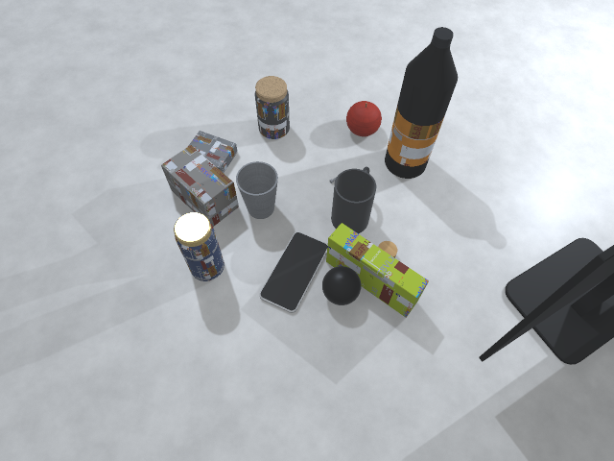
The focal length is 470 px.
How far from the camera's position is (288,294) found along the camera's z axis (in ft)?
2.708

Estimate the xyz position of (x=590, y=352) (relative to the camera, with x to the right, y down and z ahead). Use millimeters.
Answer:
(472, 204, 774)

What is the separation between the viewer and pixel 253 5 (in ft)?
4.078

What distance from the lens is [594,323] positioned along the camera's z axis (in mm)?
800

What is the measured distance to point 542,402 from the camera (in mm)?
743

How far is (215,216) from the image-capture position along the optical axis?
34.79 inches

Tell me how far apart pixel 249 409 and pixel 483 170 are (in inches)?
25.73

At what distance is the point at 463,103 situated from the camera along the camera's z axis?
42.30 inches

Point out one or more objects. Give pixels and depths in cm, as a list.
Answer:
- jar [199,246]: 73.9 cm
- bottle [421,107]: 79.5 cm
- box [200,184]: 85.1 cm

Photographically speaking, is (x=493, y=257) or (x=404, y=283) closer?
(x=404, y=283)

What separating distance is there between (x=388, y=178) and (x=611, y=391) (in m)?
0.537

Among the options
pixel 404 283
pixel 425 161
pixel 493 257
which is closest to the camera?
pixel 404 283

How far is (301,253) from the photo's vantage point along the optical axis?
866mm

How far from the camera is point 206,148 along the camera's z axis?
0.962m

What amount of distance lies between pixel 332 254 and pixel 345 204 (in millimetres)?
92

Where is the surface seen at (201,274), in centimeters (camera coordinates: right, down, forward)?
(-17.9, 7.4, 81.4)

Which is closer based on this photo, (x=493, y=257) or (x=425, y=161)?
(x=493, y=257)

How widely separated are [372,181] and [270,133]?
277 millimetres
